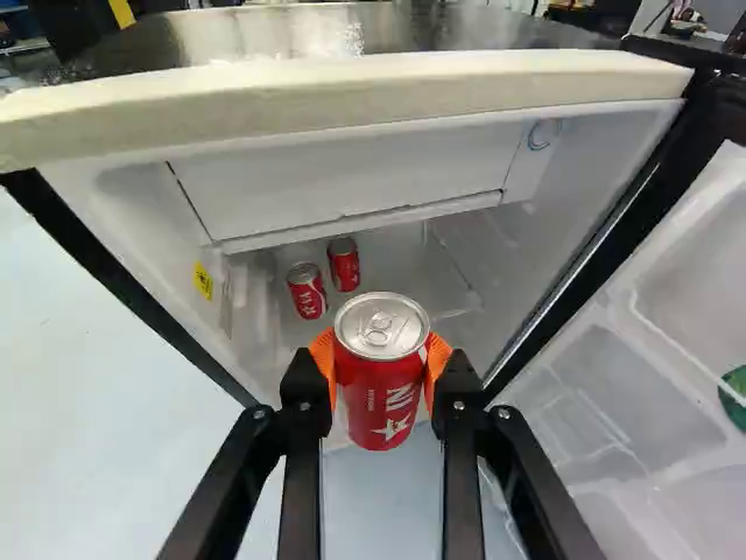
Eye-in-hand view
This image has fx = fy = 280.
The width across the red soda can at pixel (304, 279) works out to 5.2 cm.
The maximum extent of the red soda can at pixel (304, 279) is roughly 10.4 cm.
The distance between the lens and the fridge at pixel (548, 195) is 34.3 cm.
